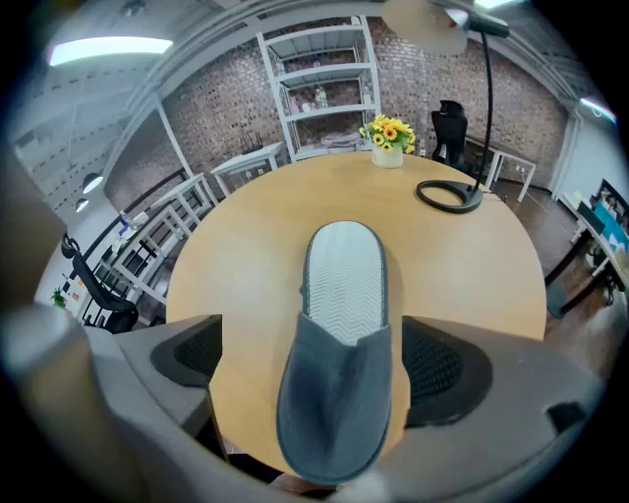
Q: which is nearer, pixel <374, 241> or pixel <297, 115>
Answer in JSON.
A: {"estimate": "pixel <374, 241>"}
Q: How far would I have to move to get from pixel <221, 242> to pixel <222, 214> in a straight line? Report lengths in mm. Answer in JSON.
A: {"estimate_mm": 171}
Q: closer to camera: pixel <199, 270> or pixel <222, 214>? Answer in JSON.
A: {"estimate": "pixel <199, 270>"}
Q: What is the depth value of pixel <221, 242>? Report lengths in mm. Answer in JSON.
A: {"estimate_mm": 342}
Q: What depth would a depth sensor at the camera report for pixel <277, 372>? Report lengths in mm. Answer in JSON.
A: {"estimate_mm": 140}
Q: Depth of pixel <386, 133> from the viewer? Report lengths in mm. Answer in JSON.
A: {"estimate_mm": 340}
